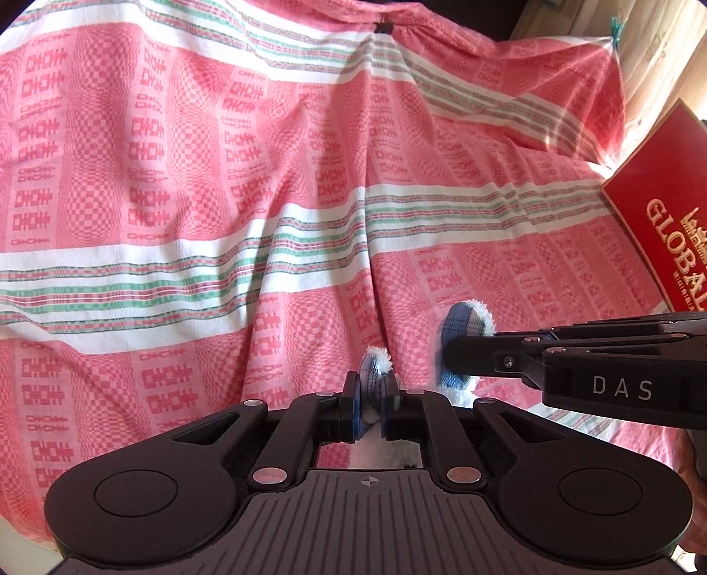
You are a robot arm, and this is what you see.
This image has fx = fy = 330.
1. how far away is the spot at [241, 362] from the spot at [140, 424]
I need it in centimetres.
8.5
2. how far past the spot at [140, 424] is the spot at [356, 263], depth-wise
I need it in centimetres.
11.8
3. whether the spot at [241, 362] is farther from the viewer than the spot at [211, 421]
Yep.
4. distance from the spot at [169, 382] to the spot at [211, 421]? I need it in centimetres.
14.5
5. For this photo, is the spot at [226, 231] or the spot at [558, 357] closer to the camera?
spot at [558, 357]
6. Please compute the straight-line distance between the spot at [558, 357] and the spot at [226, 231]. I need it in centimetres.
24.8
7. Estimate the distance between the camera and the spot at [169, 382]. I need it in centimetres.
19.2
